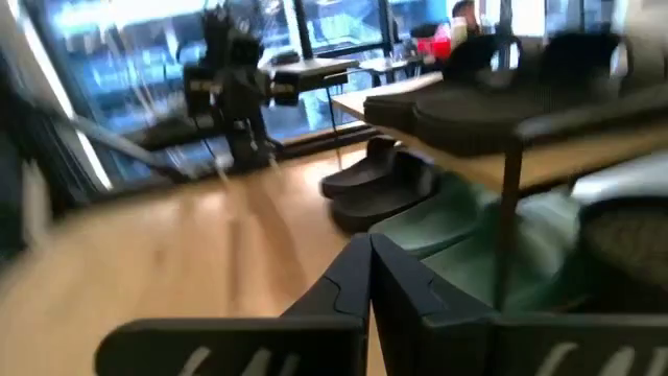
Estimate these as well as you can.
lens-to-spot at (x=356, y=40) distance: 363.7 cm
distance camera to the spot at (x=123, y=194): 70.0 cm
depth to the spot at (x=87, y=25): 279.6 cm
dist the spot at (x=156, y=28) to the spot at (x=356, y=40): 192.6 cm
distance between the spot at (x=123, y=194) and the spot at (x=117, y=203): 2.2 cm
